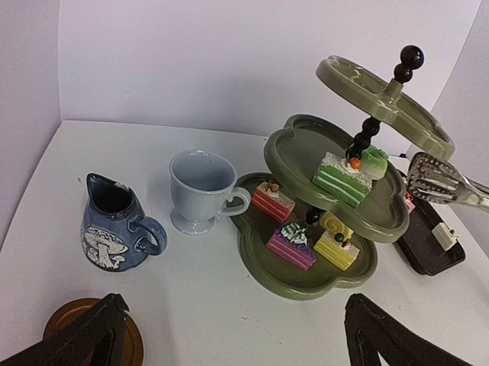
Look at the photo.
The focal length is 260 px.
pre-approach TCP alignment for the brown coaster @ x=73, y=309 - 7 inches to the left, 5 inches down
the white cup side relative to gripper (left/right) - left
lateral gap from the fingertips to the green cake @ x=347, y=183 - 5 inches to the right
the red-and-white cake @ x=269, y=198 separation from fingertips - 13 inches
